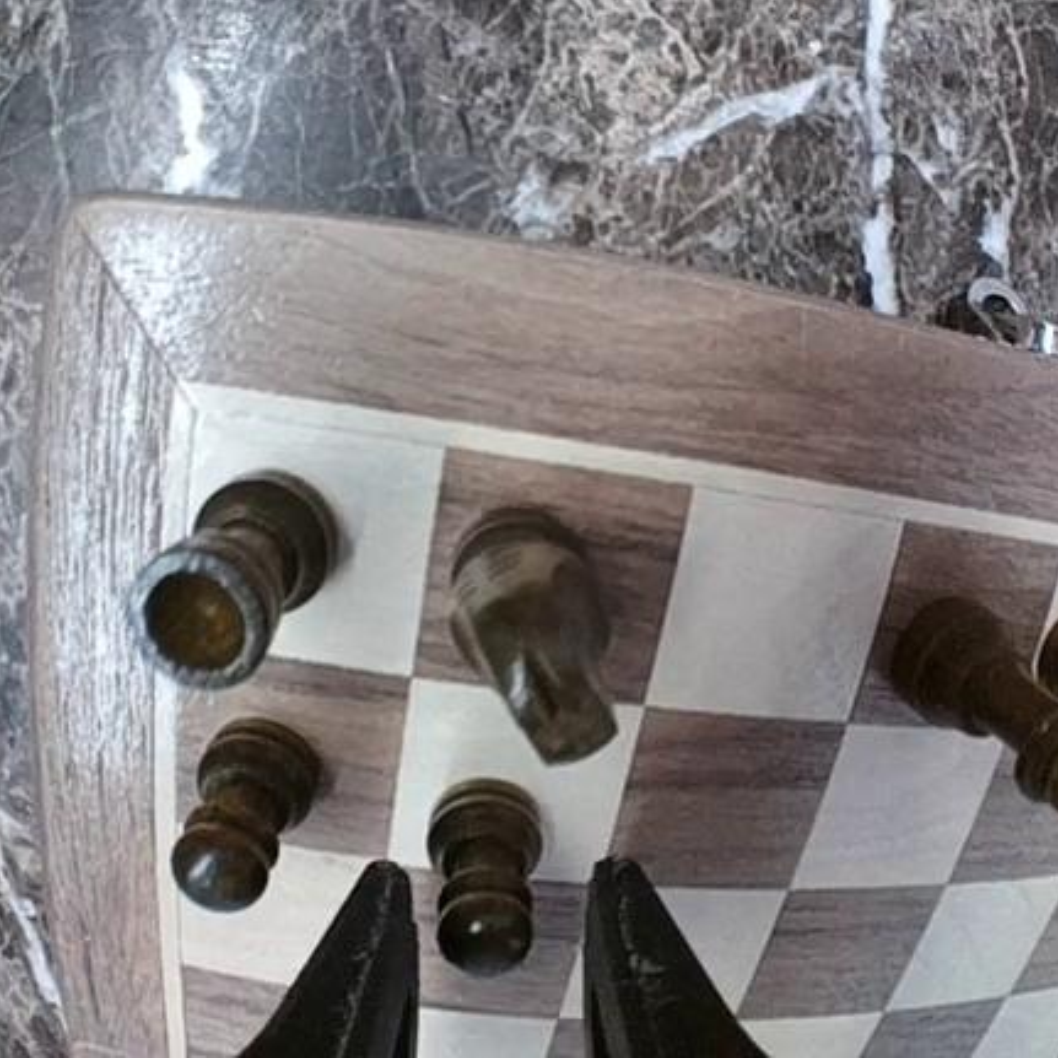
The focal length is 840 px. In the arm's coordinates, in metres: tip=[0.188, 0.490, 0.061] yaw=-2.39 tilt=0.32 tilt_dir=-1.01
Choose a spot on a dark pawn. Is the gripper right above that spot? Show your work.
Dark pawn: at (484, 835)
Going straight down, the gripper lands at: (501, 897)
Gap right in the image ≈ -0.002 m
Gap up in the image ≈ 0.006 m
Image right, in the arm's axes = (cos(yaw), sin(yaw)) = (cos(-2.39), sin(-2.39)) = (-0.731, -0.683)
Image up, in the arm's axes = (-sin(yaw), cos(yaw)) = (0.683, -0.731)
Move = gap right · image right + gap up · image up = -0.002 · (-0.731, -0.683) + 0.006 · (0.683, -0.731) = (0.006, -0.003) m
Goal = tip + move = (0.188, 0.490) + (0.006, -0.003) = (0.194, 0.487) m
Length of the move = √(0.006² + (-0.003)²) = 0.007 m
Lined up (within 0.02 m)? 0.007 < 0.02, so yes
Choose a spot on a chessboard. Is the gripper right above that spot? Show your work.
Chessboard: at (779, 470)
Going straight down, the gripper lands at: (501, 897)
Gap right in the image ≈ 0.036 m
Gap up in the image ≈ 0.050 m
Image right, in the arm's axes = (cos(yaw), sin(yaw)) = (cos(-2.39), sin(-2.39)) = (-0.731, -0.683)
Image up, in the arm's axes = (-sin(yaw), cos(yaw)) = (0.683, -0.731)
Move = gap right · image right + gap up · image up = 0.036 · (-0.731, -0.683) + 0.050 · (0.683, -0.731) = (0.008, -0.061) m
Goal = tip + move = (0.188, 0.490) + (0.008, -0.061) = (0.196, 0.429) m
Length of the move = √(0.008² + (-0.061)²) = 0.062 m
Lined up (within 0.02 m)? 0.062 ≥ 0.02, so no
